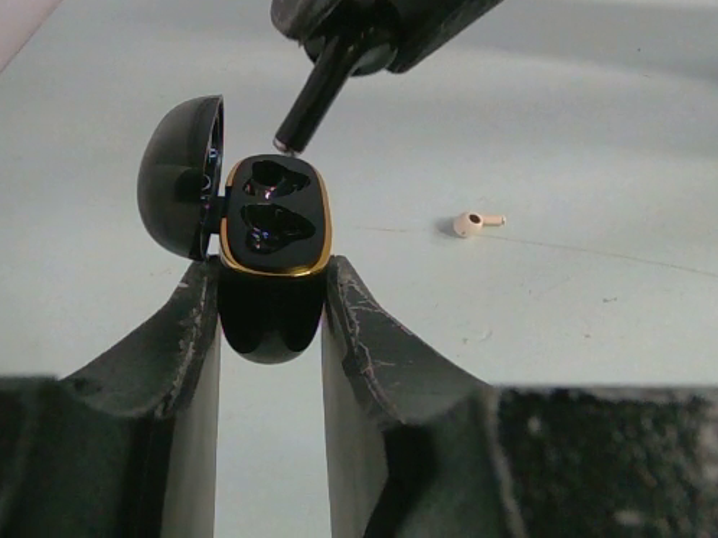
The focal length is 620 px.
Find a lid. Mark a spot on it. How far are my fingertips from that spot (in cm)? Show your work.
Where the fingertips would meet: at (280, 272), depth: about 14.9 cm
Lid: at (182, 156), depth: about 12.2 cm
Ahead = object depth - fingertip depth = 12.2 - 14.9 = -2.7 cm
Right of the fingertips: about -1.9 cm
Down from the fingertips: about -2.6 cm
Straight-line distance = sqrt(ahead^2 + right^2 + down^2) = sqrt((-2.7)^2 + (-1.9)^2 + (-2.6)^2) = 4.2 cm
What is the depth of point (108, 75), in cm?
54.0
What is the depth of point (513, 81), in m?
0.452
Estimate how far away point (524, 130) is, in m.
0.423
